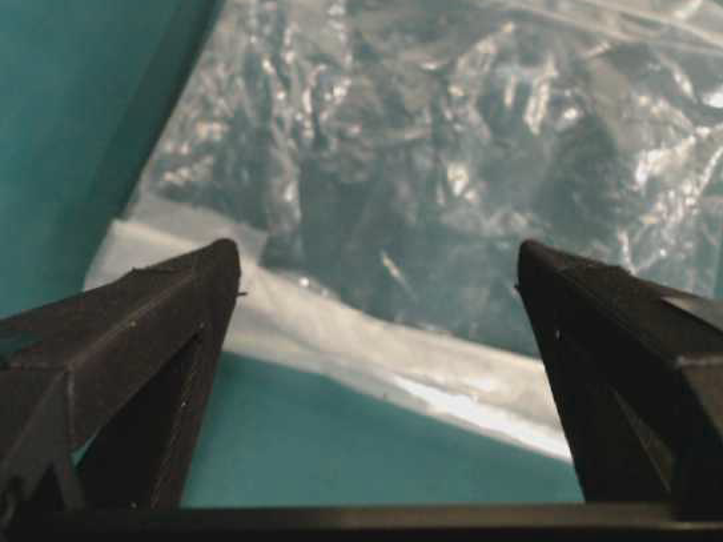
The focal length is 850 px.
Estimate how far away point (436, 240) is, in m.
0.351
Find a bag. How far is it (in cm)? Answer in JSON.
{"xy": [453, 129], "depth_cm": 37.0}
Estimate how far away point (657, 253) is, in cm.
35.7
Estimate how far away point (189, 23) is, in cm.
38.0
